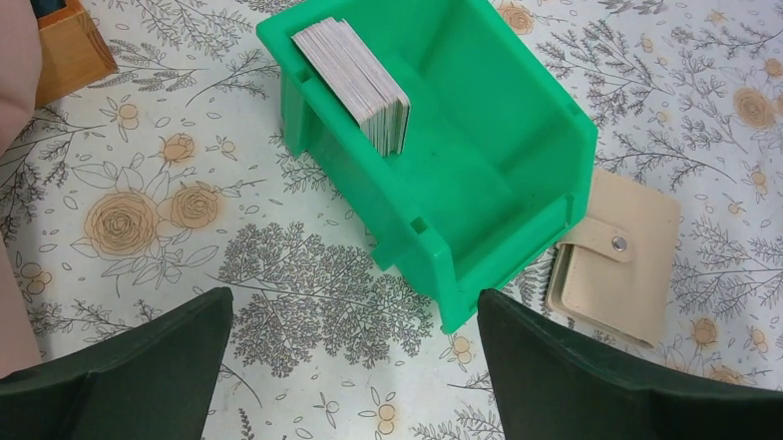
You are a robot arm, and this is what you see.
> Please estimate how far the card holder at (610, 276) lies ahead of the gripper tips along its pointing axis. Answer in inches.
The card holder at (610, 276): 3.1 in.
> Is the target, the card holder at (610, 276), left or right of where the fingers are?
From what I can see, right.
